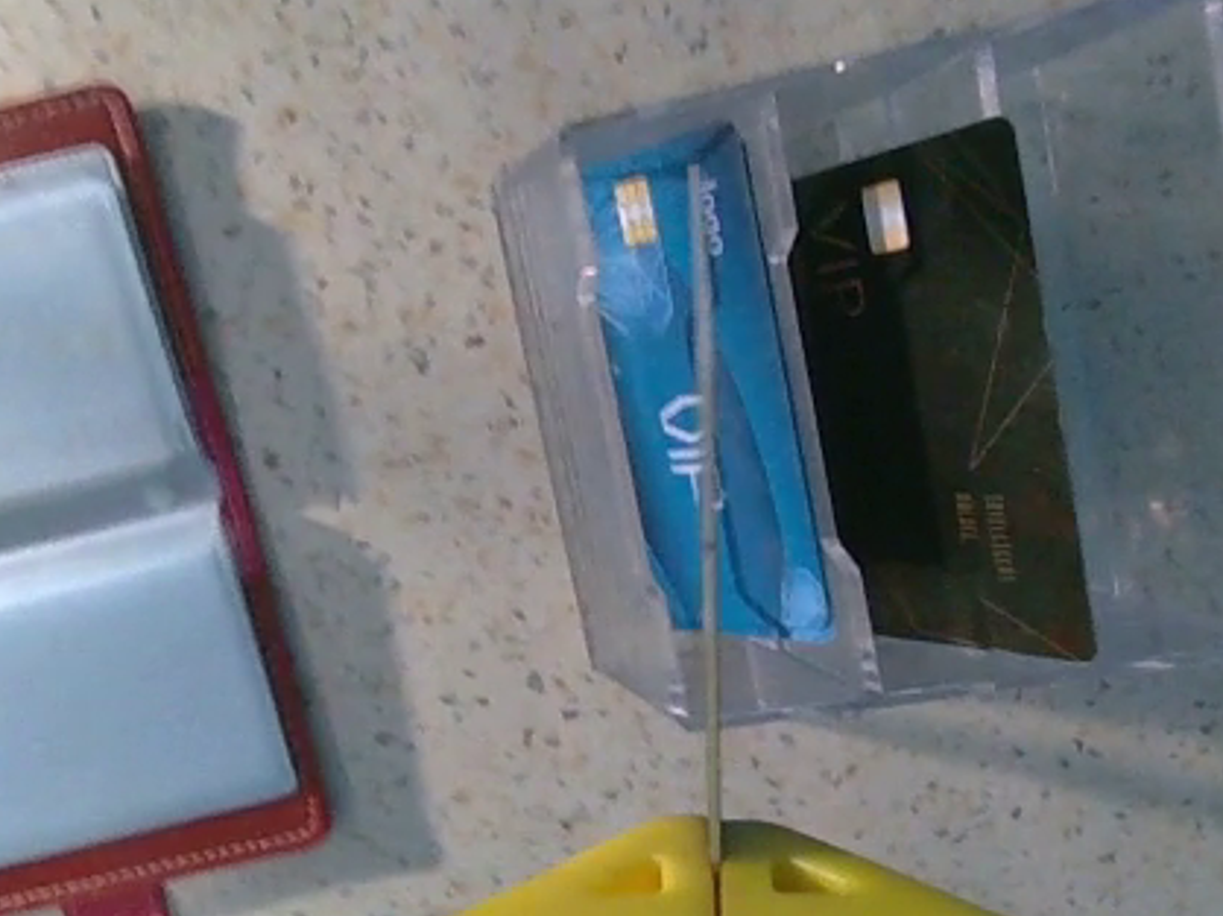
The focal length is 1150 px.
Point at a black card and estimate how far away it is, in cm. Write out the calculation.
Position in the image: (911, 264)
Opposite edges: (894, 151), (975, 645)
Size in pixels = sqrt((975 - 894)**2 + (645 - 151)**2) = 501 px
Physical size ~ 8.2 cm
Depth = focal length * physical size / size in pixels = 1150 * 8.2 / 501 = 18.8 cm
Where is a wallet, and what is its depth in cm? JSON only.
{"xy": [39, 703], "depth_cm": 22.8}
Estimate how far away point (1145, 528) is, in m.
0.240
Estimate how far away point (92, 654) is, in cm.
22.7
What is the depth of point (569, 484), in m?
0.235
